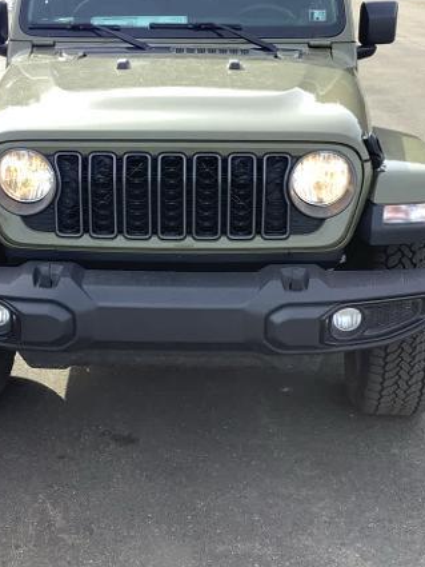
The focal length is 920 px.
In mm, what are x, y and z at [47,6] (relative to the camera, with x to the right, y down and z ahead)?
(-816, -1370, 4488)

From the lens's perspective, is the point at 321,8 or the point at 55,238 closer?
the point at 55,238

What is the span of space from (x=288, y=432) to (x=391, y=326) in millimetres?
742

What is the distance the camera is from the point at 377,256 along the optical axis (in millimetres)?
3438

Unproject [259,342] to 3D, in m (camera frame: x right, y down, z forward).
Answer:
(0.15, 0.19, 3.04)

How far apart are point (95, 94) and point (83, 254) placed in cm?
62

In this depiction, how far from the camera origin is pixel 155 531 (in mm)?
3062

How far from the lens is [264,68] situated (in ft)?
12.5

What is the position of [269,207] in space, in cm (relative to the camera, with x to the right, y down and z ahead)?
(20, -26, 315)

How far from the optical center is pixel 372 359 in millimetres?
3562

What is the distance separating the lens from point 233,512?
10.4 ft

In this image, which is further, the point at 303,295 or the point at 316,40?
the point at 316,40

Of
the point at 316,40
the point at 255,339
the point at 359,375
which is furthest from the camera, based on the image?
the point at 316,40

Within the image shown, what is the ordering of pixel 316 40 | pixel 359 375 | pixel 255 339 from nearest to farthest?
pixel 255 339
pixel 359 375
pixel 316 40

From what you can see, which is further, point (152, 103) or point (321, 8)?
point (321, 8)

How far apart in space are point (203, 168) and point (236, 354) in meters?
0.64

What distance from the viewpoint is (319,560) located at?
9.62 ft

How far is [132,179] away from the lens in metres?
3.11

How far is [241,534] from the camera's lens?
121 inches

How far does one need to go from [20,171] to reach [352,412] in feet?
5.63

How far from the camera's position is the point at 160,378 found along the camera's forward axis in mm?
4174

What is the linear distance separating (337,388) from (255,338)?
117cm

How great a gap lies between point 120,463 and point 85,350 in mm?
587
